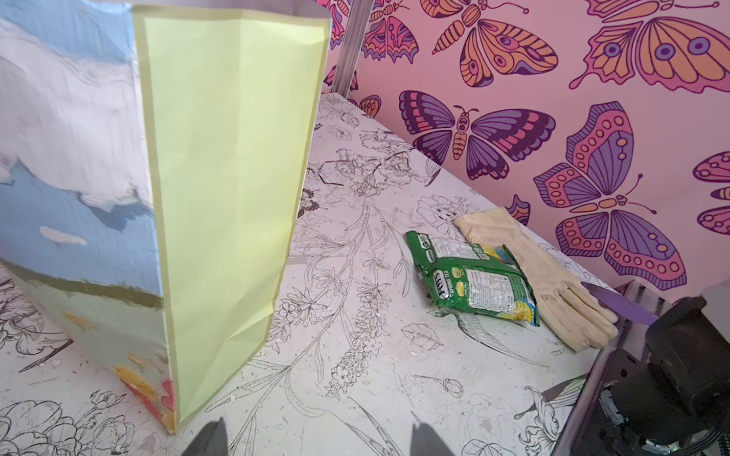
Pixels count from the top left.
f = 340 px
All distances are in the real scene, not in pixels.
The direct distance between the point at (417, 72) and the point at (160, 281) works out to 30.3 in.
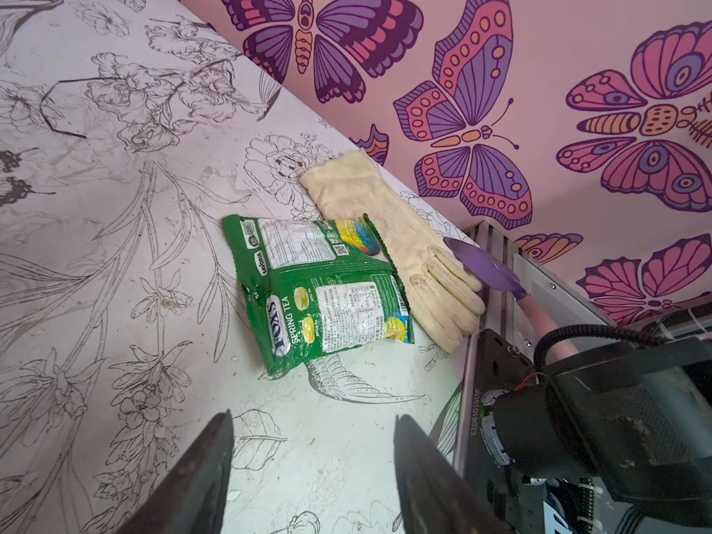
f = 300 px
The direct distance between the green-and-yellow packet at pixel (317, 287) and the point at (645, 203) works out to 18.0 in.
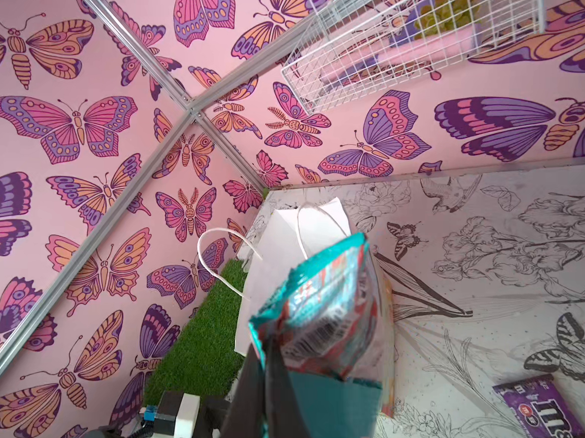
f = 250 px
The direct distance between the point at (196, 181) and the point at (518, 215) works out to 31.3 in.
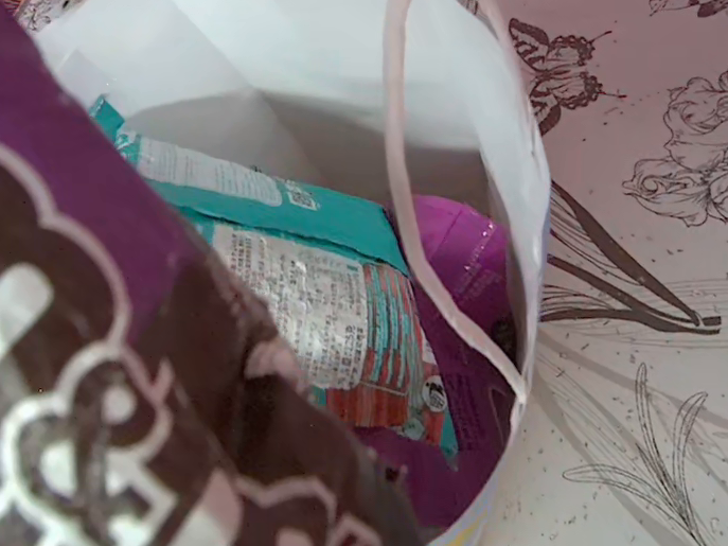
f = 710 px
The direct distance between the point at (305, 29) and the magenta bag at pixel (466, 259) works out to 4.7 in.
